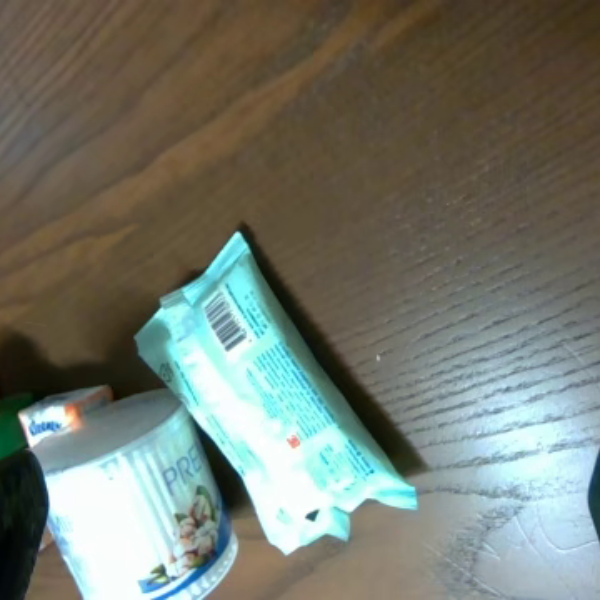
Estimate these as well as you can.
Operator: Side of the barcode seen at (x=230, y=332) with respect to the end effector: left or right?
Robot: Left.
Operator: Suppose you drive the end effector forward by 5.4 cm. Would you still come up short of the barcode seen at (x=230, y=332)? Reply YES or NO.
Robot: YES.
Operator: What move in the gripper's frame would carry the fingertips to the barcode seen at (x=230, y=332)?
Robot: 3.4 cm left, 3.8 cm down and 13.2 cm forward.
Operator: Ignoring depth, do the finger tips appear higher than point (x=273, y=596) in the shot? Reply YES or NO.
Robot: YES.
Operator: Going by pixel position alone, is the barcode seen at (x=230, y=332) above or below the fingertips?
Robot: Above.
